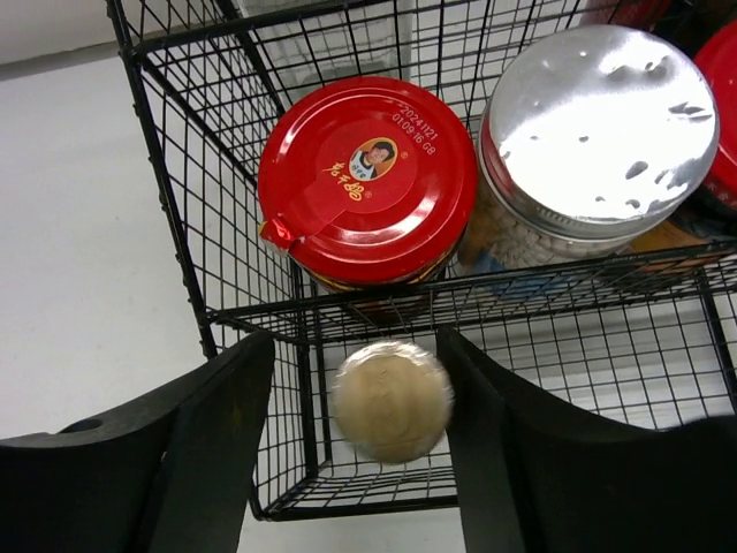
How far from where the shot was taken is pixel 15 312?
1.068 ft

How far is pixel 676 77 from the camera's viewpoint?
4.46 inches

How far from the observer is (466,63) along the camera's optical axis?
1.054 ft

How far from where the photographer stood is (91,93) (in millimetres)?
358

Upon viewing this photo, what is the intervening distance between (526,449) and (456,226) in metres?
0.076

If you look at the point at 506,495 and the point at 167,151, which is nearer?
the point at 506,495

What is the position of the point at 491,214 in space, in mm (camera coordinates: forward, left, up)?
(132, -35, 19)

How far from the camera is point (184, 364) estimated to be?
0.301m

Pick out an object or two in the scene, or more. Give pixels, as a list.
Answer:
- capped yellow bottle [392, 401]

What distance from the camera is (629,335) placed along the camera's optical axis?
0.886 feet

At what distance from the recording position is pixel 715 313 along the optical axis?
26.6cm

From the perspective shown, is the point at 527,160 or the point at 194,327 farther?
the point at 194,327

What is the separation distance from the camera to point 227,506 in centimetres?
10.1

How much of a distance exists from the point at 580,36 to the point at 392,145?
0.187 feet

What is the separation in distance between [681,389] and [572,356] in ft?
0.205

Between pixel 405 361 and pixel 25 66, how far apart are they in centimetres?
44.6

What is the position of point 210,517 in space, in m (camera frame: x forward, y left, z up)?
(0.091, 0.032, -0.048)

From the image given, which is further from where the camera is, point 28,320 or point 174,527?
point 28,320
